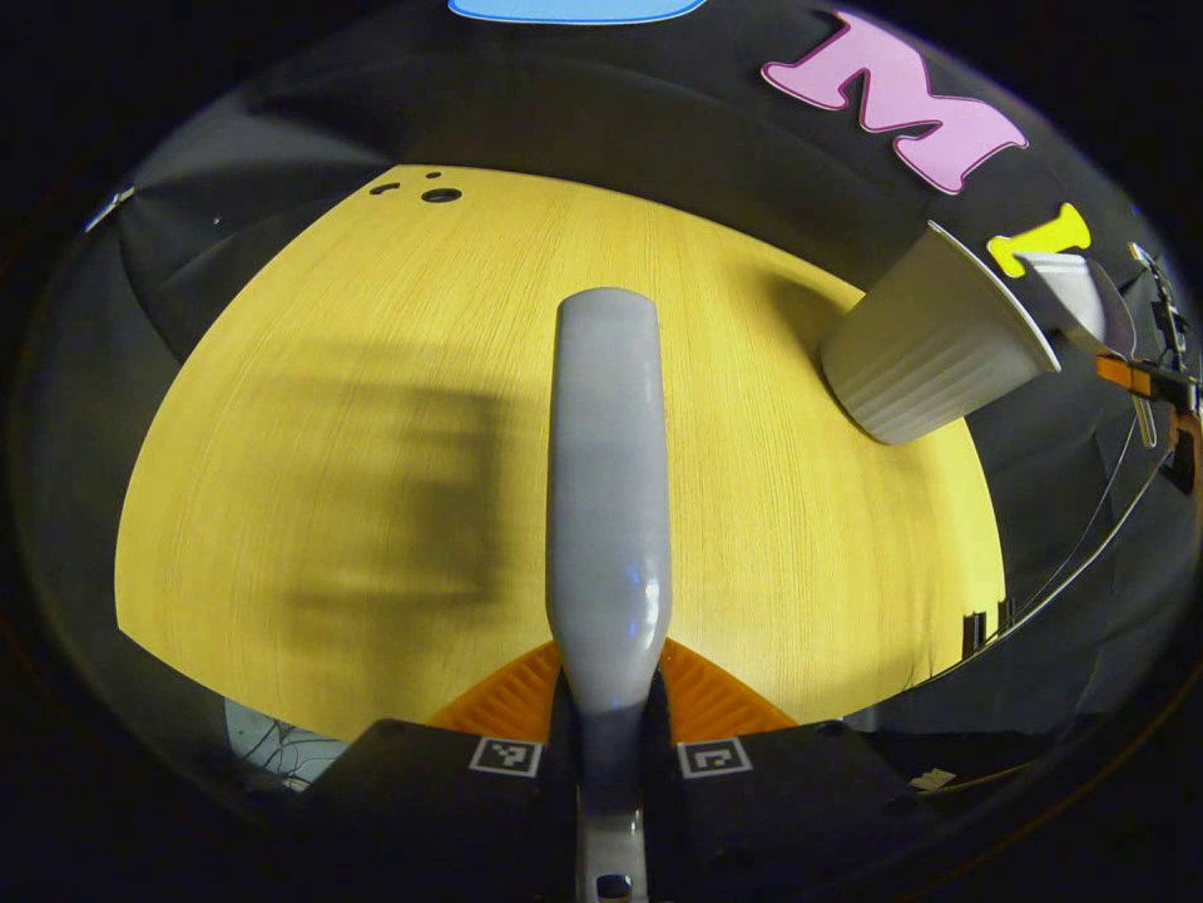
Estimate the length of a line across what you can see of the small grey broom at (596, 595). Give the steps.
Actual size ≈ 3.6 cm
Opposite edges: (546, 595), (672, 595)
Size in pixels = 672 - 546 = 126 px
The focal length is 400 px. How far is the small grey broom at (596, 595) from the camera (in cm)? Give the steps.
Depth = focal length · actual size / size in pixels = 400 · 3.6 / 126 = 11.4 cm
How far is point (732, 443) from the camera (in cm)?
31.7
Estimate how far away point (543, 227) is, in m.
0.382
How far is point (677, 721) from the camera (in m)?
0.084
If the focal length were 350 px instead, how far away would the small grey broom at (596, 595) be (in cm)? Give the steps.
Depth = focal length · actual size / size in pixels = 350 · 3.6 / 126 = 10.0 cm
